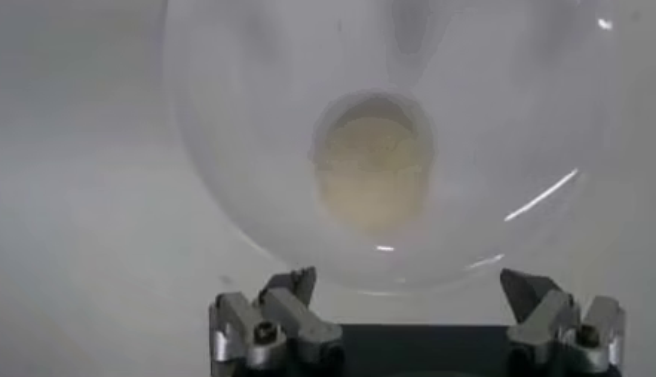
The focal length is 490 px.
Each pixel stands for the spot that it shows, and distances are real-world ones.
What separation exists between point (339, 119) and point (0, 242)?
0.244 m

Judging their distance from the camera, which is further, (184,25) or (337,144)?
(337,144)

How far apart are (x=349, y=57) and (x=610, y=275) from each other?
0.915 ft

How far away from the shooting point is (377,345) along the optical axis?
6.26 inches

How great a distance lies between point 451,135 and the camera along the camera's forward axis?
1.172 ft

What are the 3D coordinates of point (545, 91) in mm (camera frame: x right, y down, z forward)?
(163, -73, 351)

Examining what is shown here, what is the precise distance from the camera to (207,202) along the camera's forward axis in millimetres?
362

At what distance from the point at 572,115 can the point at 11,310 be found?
42.8cm

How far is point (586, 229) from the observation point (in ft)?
1.238

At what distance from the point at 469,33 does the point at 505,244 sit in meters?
0.165

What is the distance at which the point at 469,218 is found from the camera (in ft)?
1.219

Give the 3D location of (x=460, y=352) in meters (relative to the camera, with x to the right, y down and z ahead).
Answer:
(0.042, 0.051, 0.152)

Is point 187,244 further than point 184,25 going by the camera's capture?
Yes

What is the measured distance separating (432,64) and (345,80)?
0.212 ft

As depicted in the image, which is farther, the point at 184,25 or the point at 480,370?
the point at 184,25

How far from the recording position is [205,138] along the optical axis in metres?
0.348

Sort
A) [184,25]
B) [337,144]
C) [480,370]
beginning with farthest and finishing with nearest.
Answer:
[337,144]
[184,25]
[480,370]

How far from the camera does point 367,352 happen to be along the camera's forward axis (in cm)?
15.5

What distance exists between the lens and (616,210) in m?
0.374

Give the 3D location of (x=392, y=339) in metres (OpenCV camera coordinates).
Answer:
(0.021, 0.049, 0.161)

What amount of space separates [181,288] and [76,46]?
179mm

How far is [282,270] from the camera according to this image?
37.3 cm

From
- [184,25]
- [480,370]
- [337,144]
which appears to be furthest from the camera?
[337,144]
